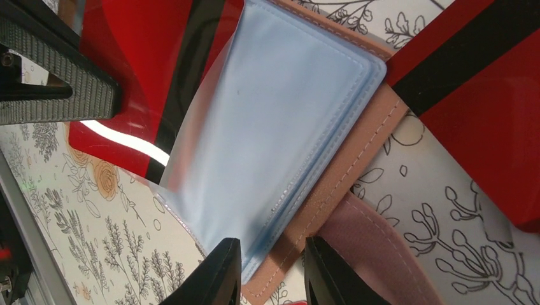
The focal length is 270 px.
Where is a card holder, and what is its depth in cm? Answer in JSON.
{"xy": [300, 79], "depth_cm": 8.6}
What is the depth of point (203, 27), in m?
0.100
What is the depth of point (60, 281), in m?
0.230
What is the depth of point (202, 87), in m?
0.107
